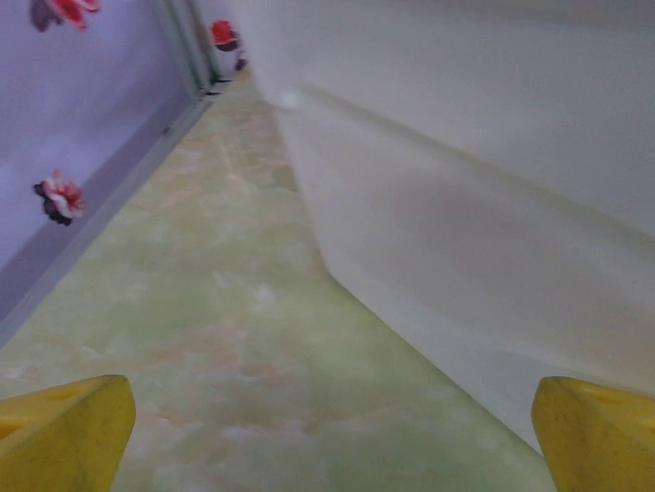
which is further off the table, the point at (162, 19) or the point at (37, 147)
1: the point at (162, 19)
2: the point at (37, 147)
1
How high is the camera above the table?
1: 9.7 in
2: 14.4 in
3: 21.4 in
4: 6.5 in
4
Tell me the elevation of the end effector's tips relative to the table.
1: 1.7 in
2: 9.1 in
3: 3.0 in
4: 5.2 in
3
